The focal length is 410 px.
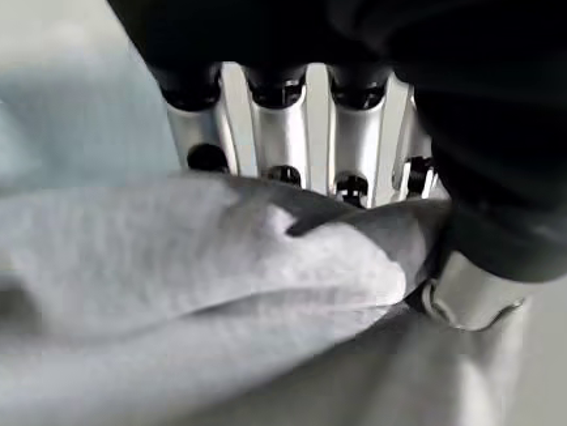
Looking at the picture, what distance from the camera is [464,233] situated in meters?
0.078

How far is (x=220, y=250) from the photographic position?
0.342ft

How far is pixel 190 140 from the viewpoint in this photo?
0.144 metres

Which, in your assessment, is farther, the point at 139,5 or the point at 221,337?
the point at 221,337

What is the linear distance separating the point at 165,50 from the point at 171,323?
0.077m

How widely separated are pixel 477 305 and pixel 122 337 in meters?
0.105

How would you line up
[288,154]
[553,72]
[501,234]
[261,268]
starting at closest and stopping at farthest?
[553,72] < [501,234] < [261,268] < [288,154]

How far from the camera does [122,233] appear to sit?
11.7 centimetres

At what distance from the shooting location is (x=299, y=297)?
0.110 metres

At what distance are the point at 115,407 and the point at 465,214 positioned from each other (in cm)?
12.8

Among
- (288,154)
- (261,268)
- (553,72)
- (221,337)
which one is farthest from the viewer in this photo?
(288,154)

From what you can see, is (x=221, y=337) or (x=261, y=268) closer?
(x=261, y=268)

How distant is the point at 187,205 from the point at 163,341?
0.163ft

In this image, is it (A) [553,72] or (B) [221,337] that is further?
(B) [221,337]

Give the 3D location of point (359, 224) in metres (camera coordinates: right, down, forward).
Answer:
(0.019, 0.003, 0.099)

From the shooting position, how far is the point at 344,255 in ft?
0.322

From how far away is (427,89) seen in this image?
62 millimetres

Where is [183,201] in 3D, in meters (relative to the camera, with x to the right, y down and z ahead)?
(-0.025, -0.002, 0.112)

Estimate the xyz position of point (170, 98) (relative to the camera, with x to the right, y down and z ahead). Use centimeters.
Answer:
(-3.2, -3.3, 13.3)

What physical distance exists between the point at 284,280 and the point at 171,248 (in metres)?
0.030

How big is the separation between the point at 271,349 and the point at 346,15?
10.2cm

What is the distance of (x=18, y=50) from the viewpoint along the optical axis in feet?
1.081

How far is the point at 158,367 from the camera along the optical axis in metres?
0.134
